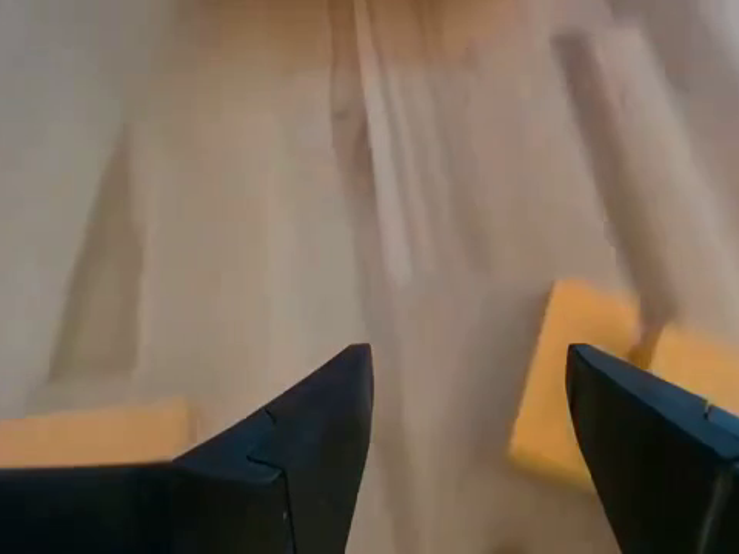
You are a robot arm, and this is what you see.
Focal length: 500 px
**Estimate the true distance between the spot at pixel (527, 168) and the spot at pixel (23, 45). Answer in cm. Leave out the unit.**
23.7

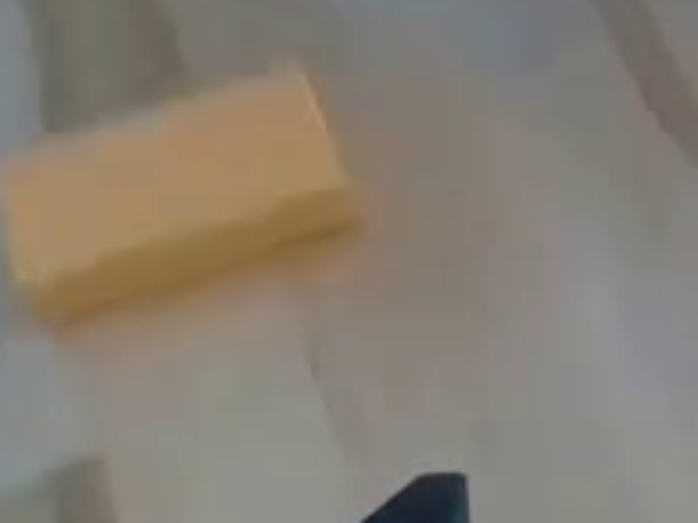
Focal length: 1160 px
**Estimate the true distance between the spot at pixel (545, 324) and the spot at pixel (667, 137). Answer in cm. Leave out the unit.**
4.8

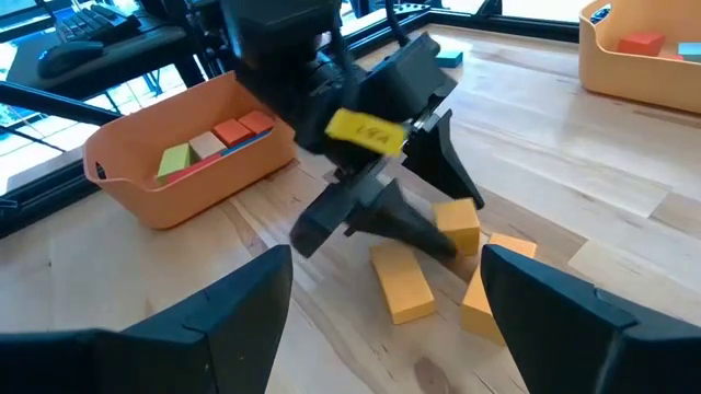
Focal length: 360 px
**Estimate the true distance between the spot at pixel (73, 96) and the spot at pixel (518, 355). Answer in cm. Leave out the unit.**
88.6

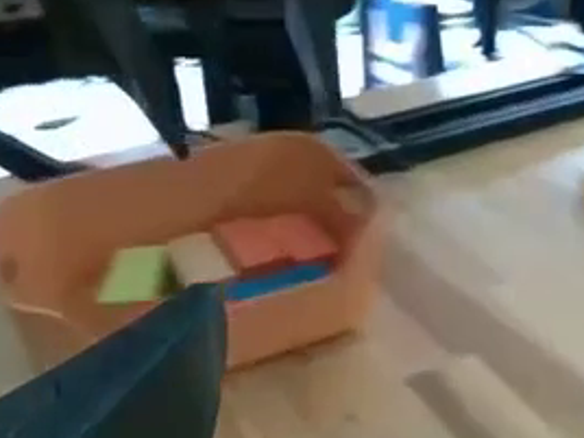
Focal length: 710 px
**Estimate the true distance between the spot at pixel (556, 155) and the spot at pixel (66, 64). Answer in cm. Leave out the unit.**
45.7

